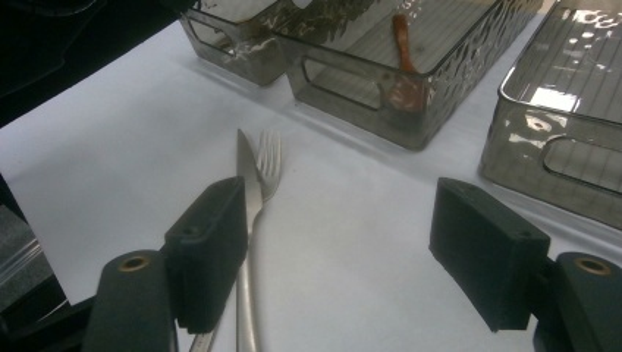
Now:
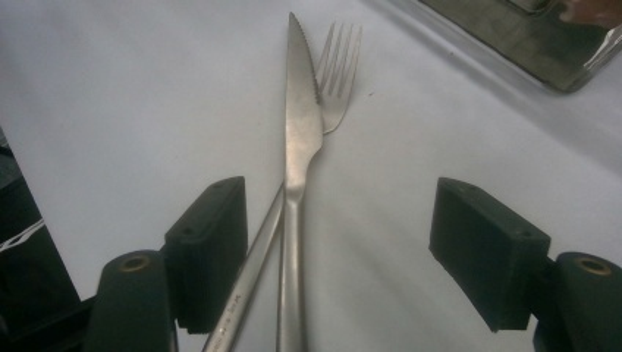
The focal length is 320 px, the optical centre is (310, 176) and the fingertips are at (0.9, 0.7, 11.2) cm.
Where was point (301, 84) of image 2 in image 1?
[247, 170]
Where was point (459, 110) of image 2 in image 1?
[353, 172]
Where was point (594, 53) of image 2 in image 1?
[419, 125]
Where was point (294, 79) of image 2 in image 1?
[240, 169]
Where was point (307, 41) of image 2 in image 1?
[250, 145]
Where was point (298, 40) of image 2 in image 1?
[242, 144]
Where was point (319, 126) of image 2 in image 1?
[259, 196]
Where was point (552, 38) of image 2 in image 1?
[395, 120]
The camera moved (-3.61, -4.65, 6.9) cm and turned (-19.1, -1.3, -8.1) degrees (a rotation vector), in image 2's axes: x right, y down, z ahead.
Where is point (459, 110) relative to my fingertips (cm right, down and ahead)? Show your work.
Same point in image 1: (353, 172)
Lens distortion: small
Without the rotation = (353, 172) rotated by (19.1, 1.3, 8.1) degrees = (371, 68)
Disparity in x = 371 − 459 = -88 px
Pixels from centre = 371 − 310 = 61 px
Depth = (focal length × move right − pixels from centre × move ahead) ÷ disparity = (320 × (-3.61) − 61 × 6.9) ÷ (-88) = (-1155.2 − 420.9) ÷ (-88) = -1576.1 ÷ (-88) = 17.9 cm
Right of the camera = (x − centre x) × depth ÷ focal length = (459 − 310) × 17.9 ÷ 320 = 8.3 cm
Down from the camera = (y − centre y) × depth ÷ focal length = (110 − 176) × 17.9 ÷ 320 = -3.7 cm
From the fingertips = (right, down, depth) − fingertips = (8.3, -3.7, 17.9) − (0.9, 0.7, 11.2) = (7.4, -4.4, 6.7) cm
Is that point where the fingertips would close? no
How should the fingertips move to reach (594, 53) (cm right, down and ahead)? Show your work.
Same point in image 1: (419, 125)
Lens distortion: small
Without the rotation = (419, 125) rotated by (19.1, 1.3, 8.1) degrees = (455, 24)
Disparity in x = 455 − 594 = -139 px
Pixels from centre = 455 − 310 = 145 px
Depth = (focal length × move right − pixels from centre × move ahead) ÷ disparity = (320 × (-3.61) − 145 × 6.9) ÷ (-139) = (-1155.2 − 1000.5) ÷ (-139) = -2155.7 ÷ (-139) = 15.5 cm
Right of the camera = (x − centre x) × depth ÷ focal length = (594 − 310) × 15.5 ÷ 320 = 13.8 cm
Down from the camera = (y − centre y) × depth ÷ focal length = (53 − 176) × 15.5 ÷ 320 = -6.0 cm
From the fingertips = (right, down, depth) − fingertips = (13.8, -6.0, 15.5) − (0.9, 0.7, 11.2) = (12.9, -6.7, 4.3) cm
Is that point where the fingertips would close? no
